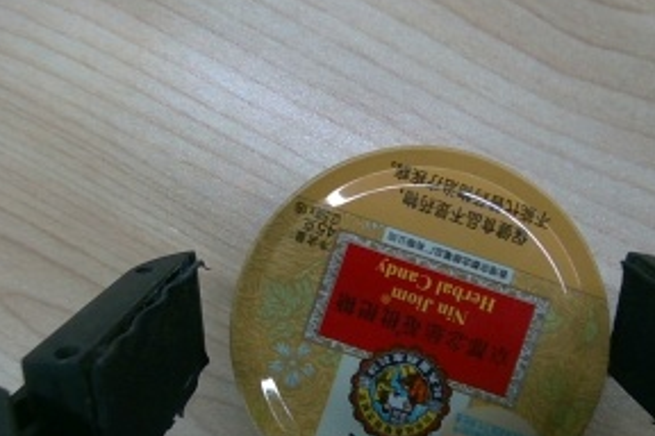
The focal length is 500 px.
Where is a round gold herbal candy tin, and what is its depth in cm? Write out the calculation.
Position in the image: (419, 339)
Edge pixels: (233, 330), (606, 330)
Apparent span = 606 − 233 = 373 px
Actual span ≈ 6.2 cm
Distance from the camera = focal length × actual span / apparent span = 500 × 6.2 / 373 = 8.3 cm
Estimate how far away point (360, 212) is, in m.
0.081
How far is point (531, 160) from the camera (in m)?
0.116
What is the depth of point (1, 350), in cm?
11.6
